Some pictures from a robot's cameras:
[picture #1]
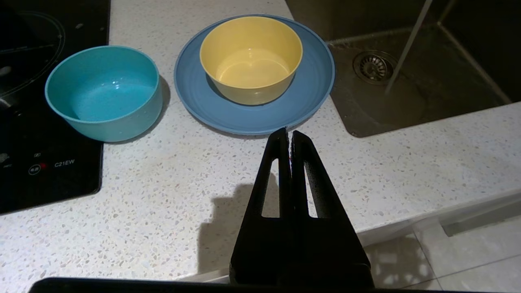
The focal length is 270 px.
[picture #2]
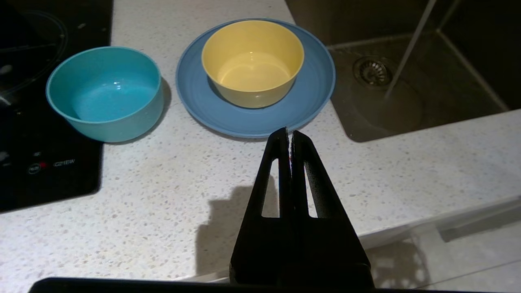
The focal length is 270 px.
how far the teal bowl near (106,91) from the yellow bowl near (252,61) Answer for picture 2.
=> 201mm
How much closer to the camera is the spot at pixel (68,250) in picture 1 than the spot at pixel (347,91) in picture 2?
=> 363mm
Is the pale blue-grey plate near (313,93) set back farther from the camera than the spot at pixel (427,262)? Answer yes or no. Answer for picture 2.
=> no
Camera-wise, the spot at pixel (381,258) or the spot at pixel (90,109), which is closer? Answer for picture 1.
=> the spot at pixel (90,109)
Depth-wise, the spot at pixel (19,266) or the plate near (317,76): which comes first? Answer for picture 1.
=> the spot at pixel (19,266)
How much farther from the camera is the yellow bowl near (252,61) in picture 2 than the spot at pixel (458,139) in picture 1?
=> 57mm
